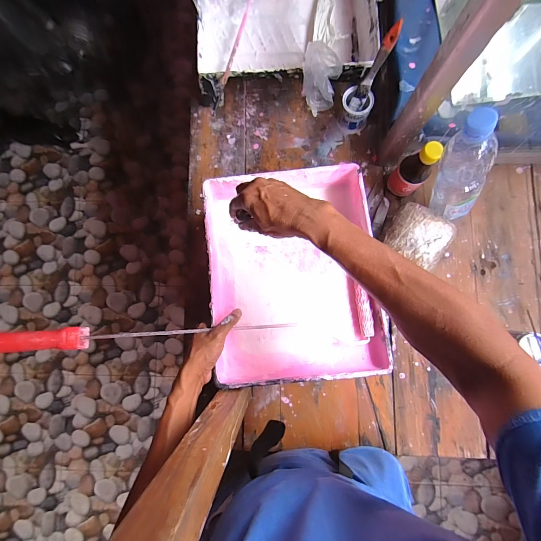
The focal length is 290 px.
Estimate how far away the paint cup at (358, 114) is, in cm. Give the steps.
Edges: (356, 85), (356, 132)
Real size parallel to the image plane ≈ 9.2 cm
Size in pixels = 132 − 85 = 47 px
Depth = focal length × real size / size in pixels = 290 × 9.2 / 47 = 56.8 cm
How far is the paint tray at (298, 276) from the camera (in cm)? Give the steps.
Edges: (284, 170), (305, 381)
Real size parallel to the image plane ≈ 36.8 cm
Size in pixels = √((305 − 284)² + (381 − 170)²) = 212 px
Depth = focal length × real size / size in pixels = 290 × 36.8 / 212 = 50.3 cm
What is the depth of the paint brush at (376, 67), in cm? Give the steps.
Edges: (401, 19), (358, 98)
Real size parallel to the image plane ≈ 15.7 cm
Size in pixels = √((401 − 358)² + (98 − 19)²) = 90 px
Depth = focal length × real size / size in pixels = 290 × 15.7 / 90 = 50.6 cm
